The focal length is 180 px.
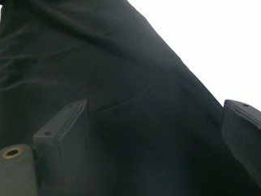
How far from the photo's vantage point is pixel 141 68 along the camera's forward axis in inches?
6.82

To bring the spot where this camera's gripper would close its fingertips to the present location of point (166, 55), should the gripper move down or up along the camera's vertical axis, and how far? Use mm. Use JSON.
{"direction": "up", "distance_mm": 48}

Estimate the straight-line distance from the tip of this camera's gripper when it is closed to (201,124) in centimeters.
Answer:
3.8

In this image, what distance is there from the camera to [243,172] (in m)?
0.096

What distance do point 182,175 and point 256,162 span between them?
0.153ft

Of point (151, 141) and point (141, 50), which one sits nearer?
point (151, 141)

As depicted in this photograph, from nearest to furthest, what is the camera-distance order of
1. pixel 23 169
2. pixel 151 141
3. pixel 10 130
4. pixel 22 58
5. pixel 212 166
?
1. pixel 23 169
2. pixel 212 166
3. pixel 151 141
4. pixel 10 130
5. pixel 22 58

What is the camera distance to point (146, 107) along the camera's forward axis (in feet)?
0.477

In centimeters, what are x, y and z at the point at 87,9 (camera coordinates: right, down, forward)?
(-5.8, -12.0, 24.3)

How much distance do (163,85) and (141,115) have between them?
3.6cm

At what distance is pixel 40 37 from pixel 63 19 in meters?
0.037

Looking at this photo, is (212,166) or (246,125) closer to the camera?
(246,125)

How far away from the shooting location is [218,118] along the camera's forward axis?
11.8 centimetres

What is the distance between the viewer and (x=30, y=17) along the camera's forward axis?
25.8cm

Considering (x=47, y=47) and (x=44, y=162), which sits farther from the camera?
(x=47, y=47)

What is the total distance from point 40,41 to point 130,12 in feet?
0.387

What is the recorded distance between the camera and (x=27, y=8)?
10.70 inches

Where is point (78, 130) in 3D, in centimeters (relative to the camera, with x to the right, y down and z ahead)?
(-2.3, 1.4, 8.0)

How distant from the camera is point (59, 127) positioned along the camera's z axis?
0.228 feet

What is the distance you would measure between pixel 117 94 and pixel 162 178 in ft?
0.281

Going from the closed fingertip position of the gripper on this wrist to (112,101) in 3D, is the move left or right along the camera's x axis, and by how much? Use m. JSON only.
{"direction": "left", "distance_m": 0.031}

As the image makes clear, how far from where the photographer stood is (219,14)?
8.08 inches

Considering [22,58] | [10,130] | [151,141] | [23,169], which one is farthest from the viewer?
[22,58]

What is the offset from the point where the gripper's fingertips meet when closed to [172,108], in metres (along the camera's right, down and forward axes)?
(0.019, 0.002, 0.026)

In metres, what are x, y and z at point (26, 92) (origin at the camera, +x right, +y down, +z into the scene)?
(-0.106, -0.006, 0.185)

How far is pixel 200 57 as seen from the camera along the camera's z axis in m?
0.176

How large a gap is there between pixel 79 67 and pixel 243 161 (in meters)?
0.168
